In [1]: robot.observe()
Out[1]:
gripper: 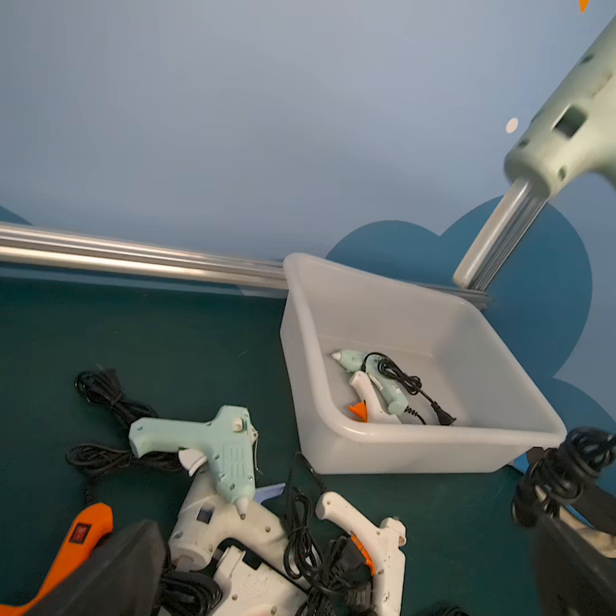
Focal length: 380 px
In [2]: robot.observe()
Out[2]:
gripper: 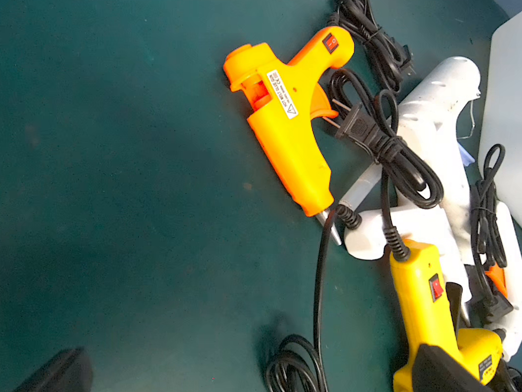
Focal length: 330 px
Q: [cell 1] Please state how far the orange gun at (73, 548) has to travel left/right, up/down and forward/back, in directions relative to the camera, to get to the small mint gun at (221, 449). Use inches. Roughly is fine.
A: 3 right, then 2 up, then 3 forward
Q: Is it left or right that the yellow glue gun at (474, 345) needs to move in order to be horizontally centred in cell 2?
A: left
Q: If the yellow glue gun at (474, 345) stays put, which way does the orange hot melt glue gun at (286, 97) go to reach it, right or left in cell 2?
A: right
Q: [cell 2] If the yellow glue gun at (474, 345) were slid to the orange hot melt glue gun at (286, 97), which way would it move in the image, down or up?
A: up
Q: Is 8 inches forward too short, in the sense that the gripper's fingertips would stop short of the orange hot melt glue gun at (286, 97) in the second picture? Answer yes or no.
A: no
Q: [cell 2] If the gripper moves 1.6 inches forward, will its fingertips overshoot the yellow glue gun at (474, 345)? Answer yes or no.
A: no
